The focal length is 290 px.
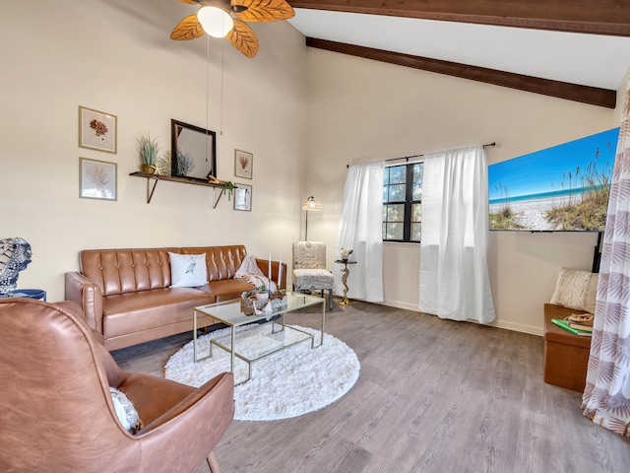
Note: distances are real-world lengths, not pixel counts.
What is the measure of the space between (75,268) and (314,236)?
3319 millimetres

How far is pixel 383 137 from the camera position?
4371mm

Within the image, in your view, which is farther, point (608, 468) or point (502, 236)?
point (502, 236)

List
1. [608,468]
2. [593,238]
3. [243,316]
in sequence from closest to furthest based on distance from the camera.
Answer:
[608,468] < [243,316] < [593,238]

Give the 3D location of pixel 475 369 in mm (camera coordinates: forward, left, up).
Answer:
(2463, -1356, -1115)

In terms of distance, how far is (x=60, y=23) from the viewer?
103 inches

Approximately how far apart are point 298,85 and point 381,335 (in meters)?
4.29

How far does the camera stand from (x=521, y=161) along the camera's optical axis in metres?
2.94

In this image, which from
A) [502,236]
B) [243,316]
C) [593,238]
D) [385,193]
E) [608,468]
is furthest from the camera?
[385,193]

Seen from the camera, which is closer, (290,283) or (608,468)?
(608,468)

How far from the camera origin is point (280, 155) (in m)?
4.79

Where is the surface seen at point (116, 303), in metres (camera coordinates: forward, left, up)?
(2.53, 1.71, -0.57)

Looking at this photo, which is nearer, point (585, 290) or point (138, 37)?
point (585, 290)

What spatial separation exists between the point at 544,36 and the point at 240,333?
12.3 ft

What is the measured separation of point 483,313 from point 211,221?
11.8 ft

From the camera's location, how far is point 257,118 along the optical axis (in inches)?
173

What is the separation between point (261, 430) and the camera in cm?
167

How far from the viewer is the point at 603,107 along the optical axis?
2844mm

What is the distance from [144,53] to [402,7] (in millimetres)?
2697

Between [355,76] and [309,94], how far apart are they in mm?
991

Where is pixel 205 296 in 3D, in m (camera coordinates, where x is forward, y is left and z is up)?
(2.90, 1.09, -0.59)

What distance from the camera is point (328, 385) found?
2105 mm

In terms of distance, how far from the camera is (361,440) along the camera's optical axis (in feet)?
5.27
